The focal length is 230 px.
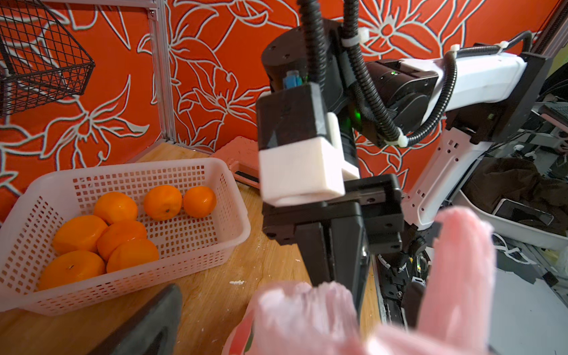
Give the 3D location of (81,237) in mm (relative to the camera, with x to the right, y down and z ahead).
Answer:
(-354, 98, 418)

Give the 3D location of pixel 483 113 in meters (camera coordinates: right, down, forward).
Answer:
(0.313, -0.094, 0.335)

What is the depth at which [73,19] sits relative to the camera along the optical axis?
466 mm

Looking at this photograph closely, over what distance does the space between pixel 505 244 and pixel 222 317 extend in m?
0.847

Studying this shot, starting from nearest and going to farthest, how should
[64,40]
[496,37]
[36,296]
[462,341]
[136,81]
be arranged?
[462,341], [36,296], [64,40], [496,37], [136,81]

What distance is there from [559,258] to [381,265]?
64.5cm

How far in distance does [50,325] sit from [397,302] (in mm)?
608

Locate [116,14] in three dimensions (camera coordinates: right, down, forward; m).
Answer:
(-0.407, -0.373, 0.550)

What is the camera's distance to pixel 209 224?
21.82 inches

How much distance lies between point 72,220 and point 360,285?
0.520 meters

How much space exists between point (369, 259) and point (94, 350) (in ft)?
0.478

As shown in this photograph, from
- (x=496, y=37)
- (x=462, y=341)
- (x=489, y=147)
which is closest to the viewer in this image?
(x=462, y=341)

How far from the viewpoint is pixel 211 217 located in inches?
22.49

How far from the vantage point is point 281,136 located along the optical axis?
0.318ft

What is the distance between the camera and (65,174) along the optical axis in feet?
1.519

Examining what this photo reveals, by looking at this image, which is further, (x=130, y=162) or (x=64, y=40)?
(x=130, y=162)

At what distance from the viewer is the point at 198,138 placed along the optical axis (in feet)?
2.856

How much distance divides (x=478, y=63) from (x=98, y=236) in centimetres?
63.7

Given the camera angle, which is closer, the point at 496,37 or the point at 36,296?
the point at 36,296

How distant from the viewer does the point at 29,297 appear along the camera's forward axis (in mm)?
299

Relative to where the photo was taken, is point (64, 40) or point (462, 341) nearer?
point (462, 341)

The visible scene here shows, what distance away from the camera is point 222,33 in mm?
659

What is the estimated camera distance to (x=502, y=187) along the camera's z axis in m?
0.691
